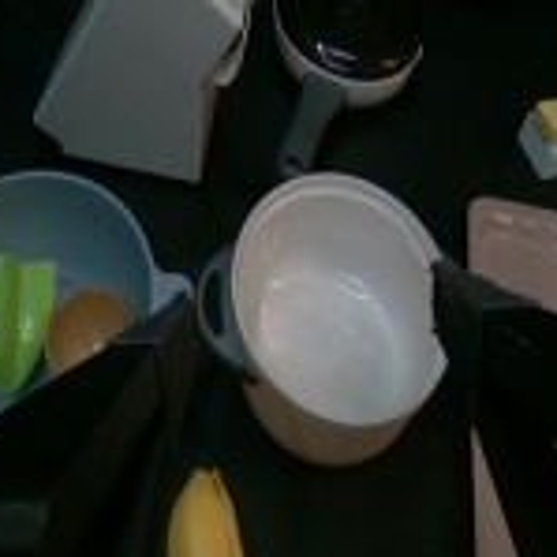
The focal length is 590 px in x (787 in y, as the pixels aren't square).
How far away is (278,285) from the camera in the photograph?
33.7cm

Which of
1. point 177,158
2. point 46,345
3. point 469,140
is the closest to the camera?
point 46,345

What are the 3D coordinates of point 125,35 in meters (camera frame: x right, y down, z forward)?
(-0.083, -0.099, 0.315)

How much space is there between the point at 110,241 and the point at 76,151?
0.089 meters

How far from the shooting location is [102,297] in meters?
0.289

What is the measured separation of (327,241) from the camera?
338 millimetres

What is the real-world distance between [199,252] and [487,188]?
8.29 inches

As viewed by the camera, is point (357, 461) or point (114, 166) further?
point (114, 166)

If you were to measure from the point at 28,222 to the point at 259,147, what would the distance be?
6.23 inches

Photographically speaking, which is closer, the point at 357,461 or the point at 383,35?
the point at 357,461

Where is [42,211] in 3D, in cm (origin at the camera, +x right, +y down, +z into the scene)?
(-12.0, -2.6, 30.3)

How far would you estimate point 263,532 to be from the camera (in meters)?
0.292

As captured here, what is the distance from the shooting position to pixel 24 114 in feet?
1.265

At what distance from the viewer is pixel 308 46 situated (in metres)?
0.405

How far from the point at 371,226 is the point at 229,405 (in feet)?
0.351

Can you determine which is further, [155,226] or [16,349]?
[155,226]

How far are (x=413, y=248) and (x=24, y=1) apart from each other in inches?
12.67

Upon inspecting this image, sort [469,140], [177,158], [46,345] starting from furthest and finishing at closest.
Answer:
[469,140]
[177,158]
[46,345]

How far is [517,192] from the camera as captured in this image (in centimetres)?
42.0

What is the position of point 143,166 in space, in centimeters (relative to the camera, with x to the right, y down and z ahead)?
(-8.4, -5.3, 36.7)

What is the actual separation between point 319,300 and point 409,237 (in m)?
0.060

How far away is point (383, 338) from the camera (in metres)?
0.335

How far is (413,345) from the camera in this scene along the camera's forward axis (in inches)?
12.44
